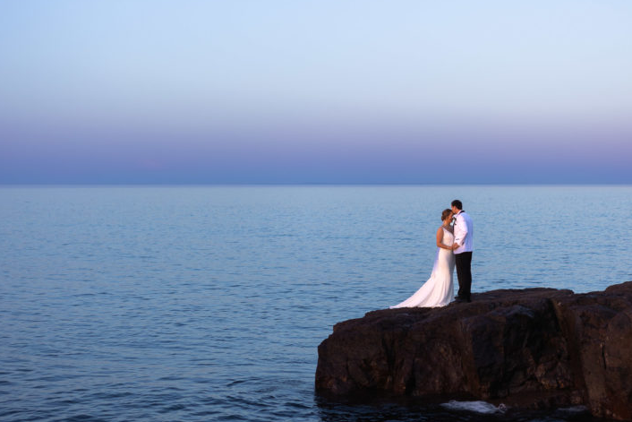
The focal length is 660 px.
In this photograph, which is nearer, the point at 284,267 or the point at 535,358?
the point at 535,358

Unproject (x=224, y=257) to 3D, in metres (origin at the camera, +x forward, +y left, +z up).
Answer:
(56.12, 7.84, -3.98)

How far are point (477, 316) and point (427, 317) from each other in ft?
5.69

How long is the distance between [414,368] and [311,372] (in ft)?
15.8

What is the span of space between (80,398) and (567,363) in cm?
1363

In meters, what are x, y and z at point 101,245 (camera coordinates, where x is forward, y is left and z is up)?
(65.45, 21.38, -3.49)

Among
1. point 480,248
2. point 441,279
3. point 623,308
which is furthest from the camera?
point 480,248

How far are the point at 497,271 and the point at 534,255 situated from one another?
445 inches

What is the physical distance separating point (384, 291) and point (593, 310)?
72.3 feet

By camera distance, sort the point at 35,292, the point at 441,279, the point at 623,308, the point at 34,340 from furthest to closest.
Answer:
the point at 35,292
the point at 34,340
the point at 441,279
the point at 623,308

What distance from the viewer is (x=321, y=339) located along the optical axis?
2636cm

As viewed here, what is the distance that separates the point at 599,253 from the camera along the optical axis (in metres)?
57.0

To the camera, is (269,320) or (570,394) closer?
(570,394)

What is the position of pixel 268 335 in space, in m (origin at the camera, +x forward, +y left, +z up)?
(27.23, 1.98, -5.16)

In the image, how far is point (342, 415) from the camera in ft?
56.3

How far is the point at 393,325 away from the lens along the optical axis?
18284 millimetres

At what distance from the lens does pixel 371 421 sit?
16.5 m

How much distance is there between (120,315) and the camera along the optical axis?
31.4 m

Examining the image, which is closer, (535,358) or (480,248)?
(535,358)

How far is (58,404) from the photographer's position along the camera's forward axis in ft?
60.4

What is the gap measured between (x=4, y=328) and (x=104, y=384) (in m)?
10.3

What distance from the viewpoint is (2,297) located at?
3595cm

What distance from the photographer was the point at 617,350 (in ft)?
50.8
